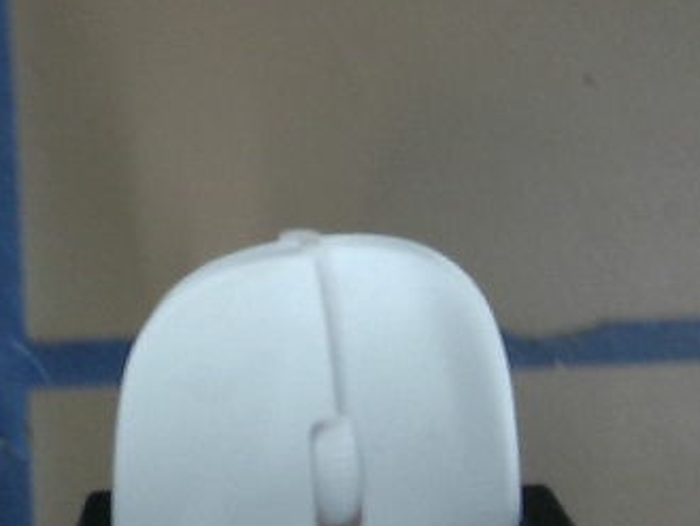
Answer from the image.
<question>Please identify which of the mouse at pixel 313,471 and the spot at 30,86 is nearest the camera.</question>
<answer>The mouse at pixel 313,471</answer>
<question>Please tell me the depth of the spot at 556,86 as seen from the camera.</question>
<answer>Approx. 20.6 cm</answer>
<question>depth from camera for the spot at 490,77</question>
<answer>Approx. 20.3 cm</answer>
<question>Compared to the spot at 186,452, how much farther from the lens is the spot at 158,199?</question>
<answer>Approx. 6.0 cm</answer>
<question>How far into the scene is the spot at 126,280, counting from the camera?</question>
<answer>Approx. 19.5 cm</answer>
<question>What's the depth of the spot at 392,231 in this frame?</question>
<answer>Approx. 20.6 cm</answer>
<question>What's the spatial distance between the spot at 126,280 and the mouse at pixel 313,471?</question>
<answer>Approx. 7.6 cm</answer>
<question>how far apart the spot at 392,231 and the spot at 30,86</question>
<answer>Approx. 7.8 cm</answer>
